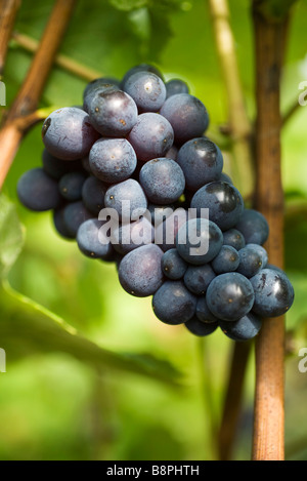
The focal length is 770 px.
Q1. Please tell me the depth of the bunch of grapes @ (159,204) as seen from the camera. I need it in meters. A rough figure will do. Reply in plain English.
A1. The bunch of grapes @ (159,204) lies at roughly 0.25 m from the camera.

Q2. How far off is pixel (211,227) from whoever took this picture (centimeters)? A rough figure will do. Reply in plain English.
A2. Pixel (211,227) has a depth from the camera of 24 cm.

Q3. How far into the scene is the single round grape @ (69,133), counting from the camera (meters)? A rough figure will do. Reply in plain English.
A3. The single round grape @ (69,133) has a depth from the camera of 0.25 m.

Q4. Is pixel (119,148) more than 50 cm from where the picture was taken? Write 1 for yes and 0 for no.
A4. 0

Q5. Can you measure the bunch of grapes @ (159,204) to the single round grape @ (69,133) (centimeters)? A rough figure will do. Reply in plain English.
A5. The distance separating the bunch of grapes @ (159,204) and the single round grape @ (69,133) is roughly 4 cm.

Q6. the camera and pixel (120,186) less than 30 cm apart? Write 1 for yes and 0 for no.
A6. 1

